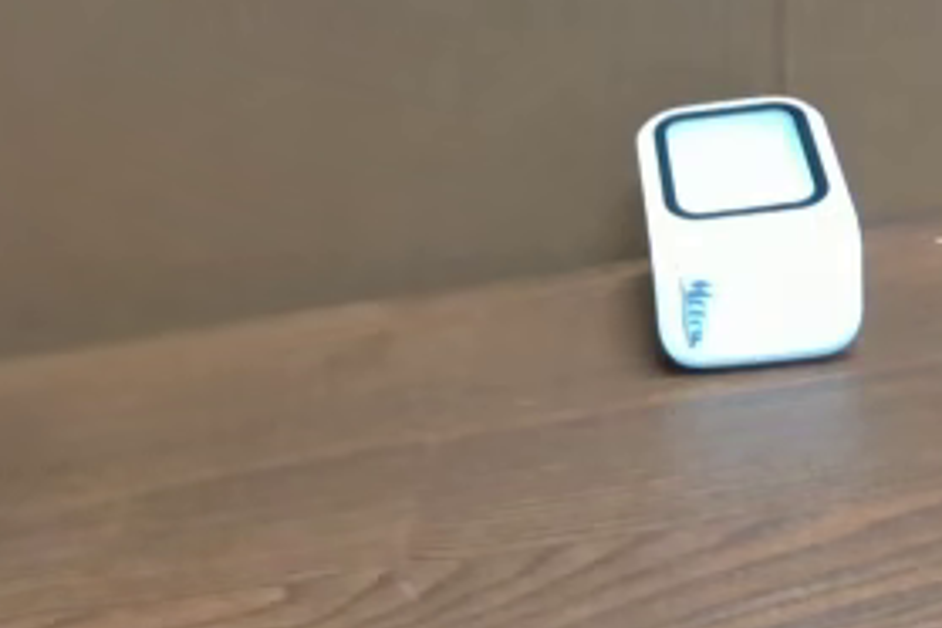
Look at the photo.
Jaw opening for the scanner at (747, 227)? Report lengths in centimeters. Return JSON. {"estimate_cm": 9.0}
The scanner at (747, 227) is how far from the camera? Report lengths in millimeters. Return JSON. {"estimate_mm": 479}
